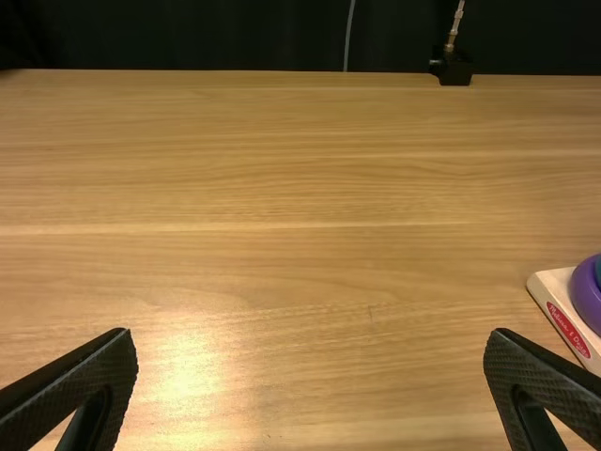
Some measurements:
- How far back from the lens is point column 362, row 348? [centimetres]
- Around 23.1 centimetres
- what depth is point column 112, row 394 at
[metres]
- Around 0.072 metres
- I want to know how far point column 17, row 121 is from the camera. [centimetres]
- Around 43.0 centimetres
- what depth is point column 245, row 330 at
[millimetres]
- Around 238 millimetres
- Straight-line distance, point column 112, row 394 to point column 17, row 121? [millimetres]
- Around 493 millimetres
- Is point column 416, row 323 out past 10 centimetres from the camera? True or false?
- True
